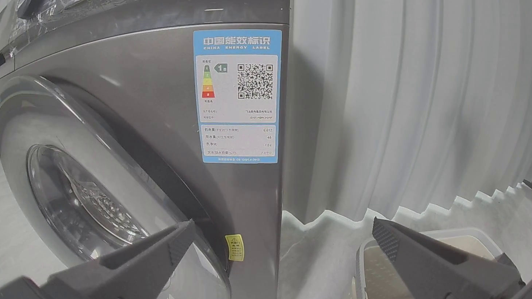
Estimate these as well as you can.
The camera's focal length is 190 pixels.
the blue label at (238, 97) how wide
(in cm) ~6.6 centimeters
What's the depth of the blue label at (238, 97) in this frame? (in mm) ~145 millimeters
